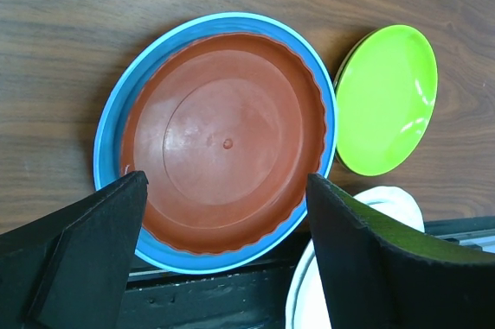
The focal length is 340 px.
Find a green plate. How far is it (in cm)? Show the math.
Position in the image: (388, 78)
Edge pixels: (386, 27), (386, 171)
Size in pixels = 171 − 27 = 144 px
True size ≈ 15.0 cm
Depth = focal length × true size ÷ size in pixels = 340 × 15.0 ÷ 144 = 35.4 cm
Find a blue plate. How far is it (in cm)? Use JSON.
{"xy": [151, 250], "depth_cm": 23.3}
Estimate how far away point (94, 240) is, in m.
0.096
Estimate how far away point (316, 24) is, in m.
0.293
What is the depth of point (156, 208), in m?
0.247
